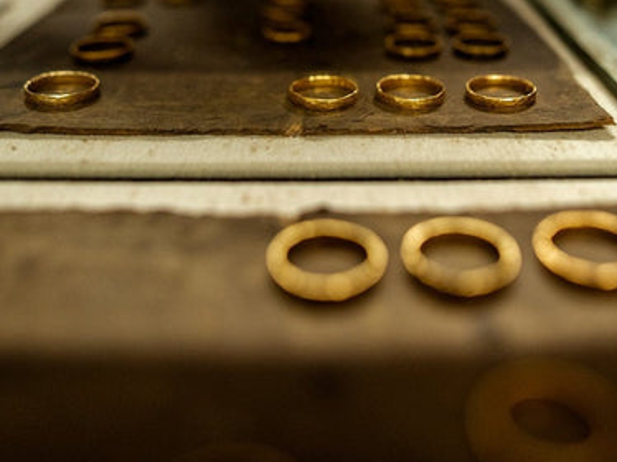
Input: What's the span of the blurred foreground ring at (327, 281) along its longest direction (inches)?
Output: around 0.8 inches
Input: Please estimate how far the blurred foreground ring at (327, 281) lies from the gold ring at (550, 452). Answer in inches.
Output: around 1.9 inches
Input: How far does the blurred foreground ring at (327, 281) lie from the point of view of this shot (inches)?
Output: around 7.5 inches
